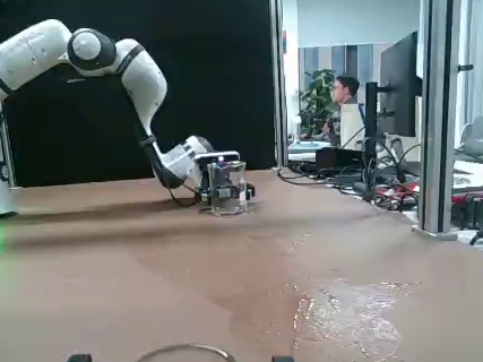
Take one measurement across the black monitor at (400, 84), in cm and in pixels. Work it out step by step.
Actual size: about 31.6 cm
Opposite edges: (399, 135), (402, 40)
Size in pixels = sqrt((402 - 399)^2 + (135 - 40)^2) = 95 px
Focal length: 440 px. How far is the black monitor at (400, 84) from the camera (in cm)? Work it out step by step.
Distance from the camera = focal length * actual size / size in pixels = 440 * 31.6 / 95 = 146.4 cm
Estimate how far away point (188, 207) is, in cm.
117.8
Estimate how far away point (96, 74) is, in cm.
112.0
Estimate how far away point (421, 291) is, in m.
0.530
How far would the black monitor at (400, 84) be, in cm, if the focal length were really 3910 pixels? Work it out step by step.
Distance from the camera = focal length * actual size / size in pixels = 3910 * 31.6 / 95 = 1300.6 cm
